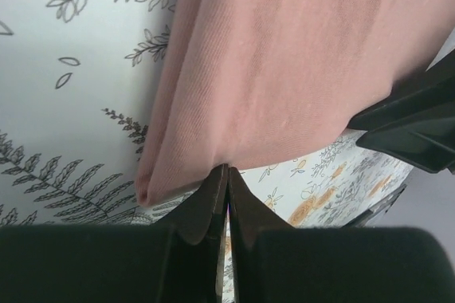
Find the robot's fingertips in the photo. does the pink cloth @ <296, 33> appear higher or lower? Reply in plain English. The pink cloth @ <296, 33> is higher in the photo.
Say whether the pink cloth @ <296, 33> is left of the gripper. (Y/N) N
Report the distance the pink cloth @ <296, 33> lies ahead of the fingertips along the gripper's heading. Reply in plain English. The fingertips would draw level with the pink cloth @ <296, 33> after a forward move of 3.3 cm.
